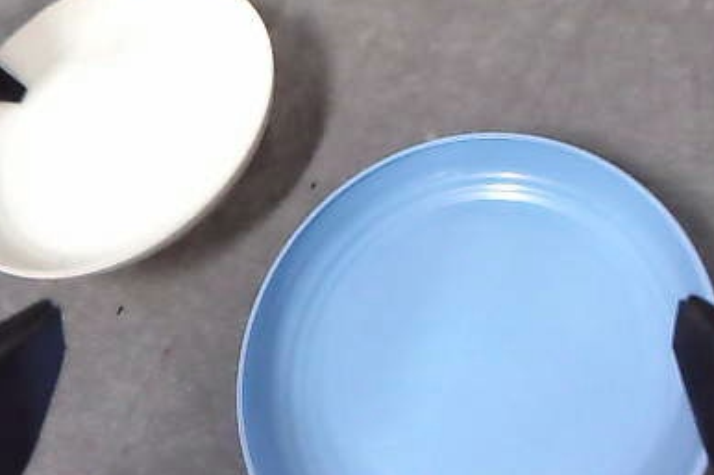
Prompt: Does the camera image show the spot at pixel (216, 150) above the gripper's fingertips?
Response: Yes.

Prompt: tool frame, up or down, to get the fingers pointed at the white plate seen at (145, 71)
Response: Shift down.

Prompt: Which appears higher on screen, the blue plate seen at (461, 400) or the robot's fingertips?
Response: The robot's fingertips are higher in the picture.

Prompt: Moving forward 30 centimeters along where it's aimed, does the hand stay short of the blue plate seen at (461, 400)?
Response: no

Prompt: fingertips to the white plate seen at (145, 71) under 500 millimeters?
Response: yes

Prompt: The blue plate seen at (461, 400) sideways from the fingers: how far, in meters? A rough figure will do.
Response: Looks like 0.04 meters to the right.

